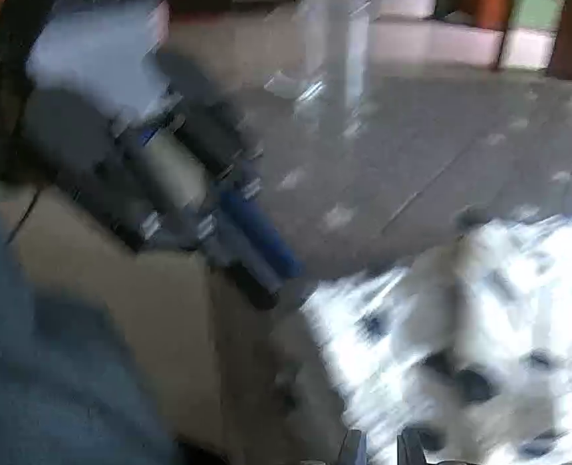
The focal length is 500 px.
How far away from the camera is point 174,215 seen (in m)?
0.21

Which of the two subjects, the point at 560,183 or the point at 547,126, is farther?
the point at 547,126

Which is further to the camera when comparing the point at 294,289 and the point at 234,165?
the point at 294,289

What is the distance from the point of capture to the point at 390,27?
4.34 meters

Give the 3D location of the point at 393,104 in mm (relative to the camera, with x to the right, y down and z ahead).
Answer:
(134, -172, 628)

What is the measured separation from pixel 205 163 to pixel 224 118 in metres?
0.03

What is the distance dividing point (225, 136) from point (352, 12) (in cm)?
37.1

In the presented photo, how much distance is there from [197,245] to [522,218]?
32.5 centimetres

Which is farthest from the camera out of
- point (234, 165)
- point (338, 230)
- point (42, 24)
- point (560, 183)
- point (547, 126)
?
point (547, 126)

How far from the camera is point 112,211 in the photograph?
19.7 cm

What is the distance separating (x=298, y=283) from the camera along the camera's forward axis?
1.162 ft

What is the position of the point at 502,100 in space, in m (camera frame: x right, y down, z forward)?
(0.307, -0.206, 0.669)

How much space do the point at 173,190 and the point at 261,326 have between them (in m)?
0.14

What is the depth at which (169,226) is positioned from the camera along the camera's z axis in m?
0.21

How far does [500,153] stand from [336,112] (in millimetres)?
204

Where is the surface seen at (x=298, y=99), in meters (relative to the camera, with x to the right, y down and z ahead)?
(0.012, -0.171, 0.622)

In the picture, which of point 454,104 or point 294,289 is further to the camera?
point 454,104

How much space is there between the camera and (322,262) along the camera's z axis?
372 mm

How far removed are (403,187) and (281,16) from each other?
14.850ft

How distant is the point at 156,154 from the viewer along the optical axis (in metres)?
0.24

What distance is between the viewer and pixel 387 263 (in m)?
0.37

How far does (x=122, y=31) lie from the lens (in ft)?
0.78

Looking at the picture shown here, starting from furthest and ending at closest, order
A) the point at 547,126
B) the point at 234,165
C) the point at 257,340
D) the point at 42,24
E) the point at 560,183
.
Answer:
1. the point at 547,126
2. the point at 560,183
3. the point at 257,340
4. the point at 234,165
5. the point at 42,24
